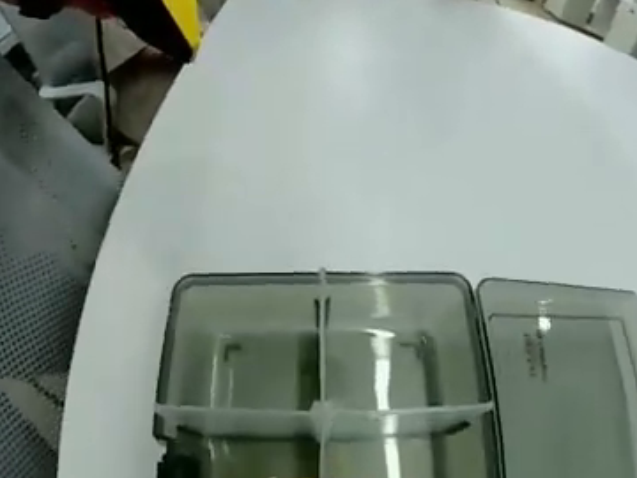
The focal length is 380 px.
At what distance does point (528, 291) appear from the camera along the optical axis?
5.83 inches

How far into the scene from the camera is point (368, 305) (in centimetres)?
15.3

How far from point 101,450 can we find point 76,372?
4.6cm

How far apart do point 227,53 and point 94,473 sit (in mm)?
394

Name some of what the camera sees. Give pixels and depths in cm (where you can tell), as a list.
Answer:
- thin clear plastic divider (322, 337)
- box (243, 353): 16.7 cm

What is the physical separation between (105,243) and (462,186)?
0.23 metres

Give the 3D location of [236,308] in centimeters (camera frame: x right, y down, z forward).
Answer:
(-3.4, 2.8, 15.1)

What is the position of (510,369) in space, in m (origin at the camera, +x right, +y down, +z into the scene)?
(0.080, 0.050, 0.133)

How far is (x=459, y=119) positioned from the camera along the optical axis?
288mm

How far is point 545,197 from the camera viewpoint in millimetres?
238

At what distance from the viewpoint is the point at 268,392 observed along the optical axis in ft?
0.51

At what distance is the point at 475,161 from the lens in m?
0.26

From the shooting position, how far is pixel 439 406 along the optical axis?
0.15 meters

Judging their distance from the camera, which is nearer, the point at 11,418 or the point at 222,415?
the point at 222,415

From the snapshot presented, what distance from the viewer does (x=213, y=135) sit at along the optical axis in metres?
0.27

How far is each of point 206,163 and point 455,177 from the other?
17.1 centimetres

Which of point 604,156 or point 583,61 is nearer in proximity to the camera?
point 604,156

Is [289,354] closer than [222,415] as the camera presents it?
No
